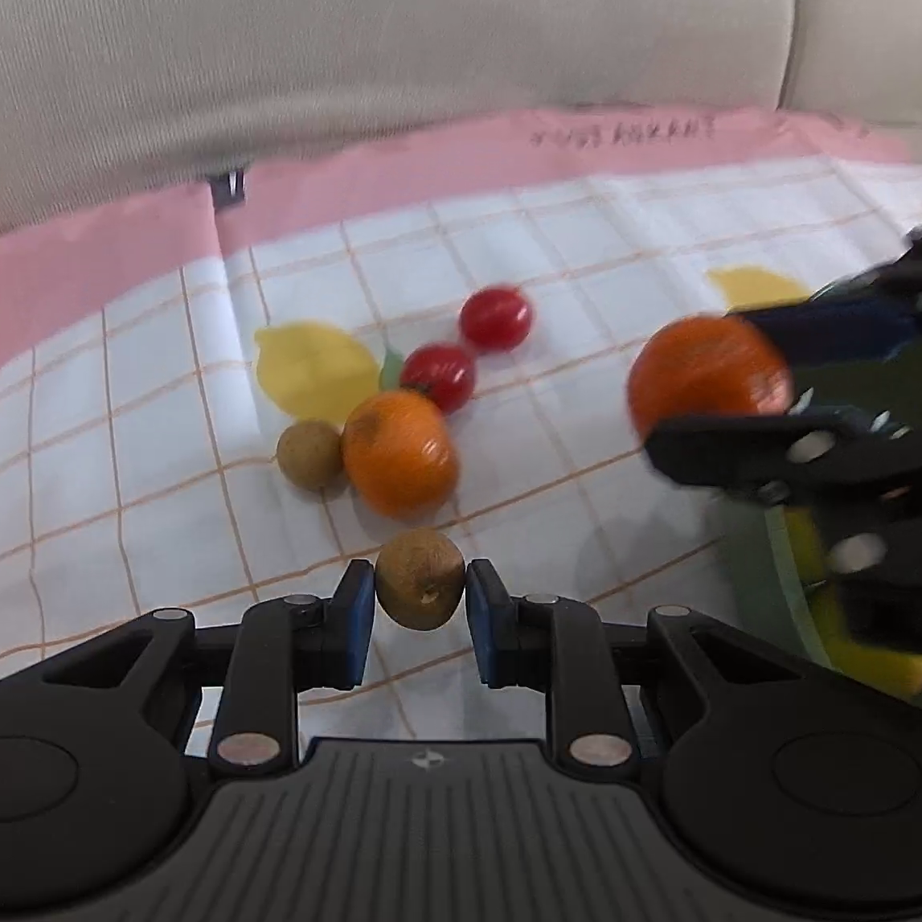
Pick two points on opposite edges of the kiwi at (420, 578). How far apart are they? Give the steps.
Real size ≈ 2.6 cm
Endpoints: (420, 529), (420, 630)
Size in the image = 630 - 529 = 101 px
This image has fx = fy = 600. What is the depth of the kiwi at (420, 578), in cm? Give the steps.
Distance from the camera = focal length * real size / size in the image = 600 * 2.6 / 101 = 15.4 cm
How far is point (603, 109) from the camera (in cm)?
38.5
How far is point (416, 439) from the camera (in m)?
0.204
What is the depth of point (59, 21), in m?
0.250
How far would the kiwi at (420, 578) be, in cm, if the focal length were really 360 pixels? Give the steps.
Distance from the camera = focal length * real size / size in the image = 360 * 2.6 / 101 = 9.3 cm
